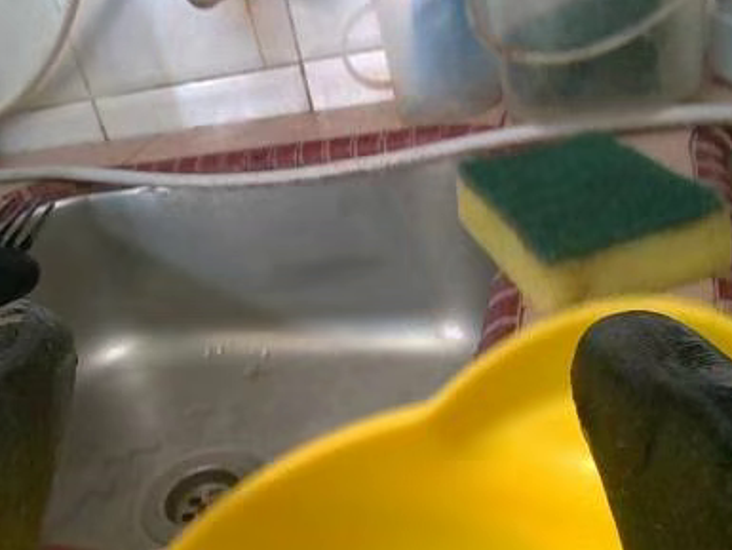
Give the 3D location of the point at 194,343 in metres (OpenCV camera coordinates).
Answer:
(-0.136, 0.053, 0.594)

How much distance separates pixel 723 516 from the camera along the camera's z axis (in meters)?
0.073

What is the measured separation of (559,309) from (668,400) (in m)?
0.205

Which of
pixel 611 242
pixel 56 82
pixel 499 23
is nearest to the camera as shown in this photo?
pixel 611 242

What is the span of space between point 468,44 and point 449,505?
1.248 ft

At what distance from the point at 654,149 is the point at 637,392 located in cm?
33.5

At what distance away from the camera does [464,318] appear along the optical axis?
0.508m

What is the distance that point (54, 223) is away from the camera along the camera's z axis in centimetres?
56.5

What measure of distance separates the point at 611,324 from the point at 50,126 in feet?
2.124

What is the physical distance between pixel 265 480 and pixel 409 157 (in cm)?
35.0

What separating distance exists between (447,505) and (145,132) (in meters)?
0.555

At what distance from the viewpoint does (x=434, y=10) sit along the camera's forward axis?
0.457 meters

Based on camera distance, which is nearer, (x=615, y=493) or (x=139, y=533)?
(x=615, y=493)

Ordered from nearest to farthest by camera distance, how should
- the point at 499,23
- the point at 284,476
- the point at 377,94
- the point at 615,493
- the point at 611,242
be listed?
the point at 615,493 < the point at 284,476 < the point at 611,242 < the point at 499,23 < the point at 377,94

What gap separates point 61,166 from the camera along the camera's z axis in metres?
0.569

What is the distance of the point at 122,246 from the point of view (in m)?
0.574

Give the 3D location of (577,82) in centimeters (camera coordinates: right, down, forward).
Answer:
(10.6, -9.7, 40.3)

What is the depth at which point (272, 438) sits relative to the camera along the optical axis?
51.3 cm

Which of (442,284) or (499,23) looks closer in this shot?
(499,23)

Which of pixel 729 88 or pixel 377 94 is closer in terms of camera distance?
pixel 729 88

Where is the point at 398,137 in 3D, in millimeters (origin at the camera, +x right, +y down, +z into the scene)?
(20, -88, 495)

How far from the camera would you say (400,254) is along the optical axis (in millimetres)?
510

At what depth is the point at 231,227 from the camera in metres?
0.538
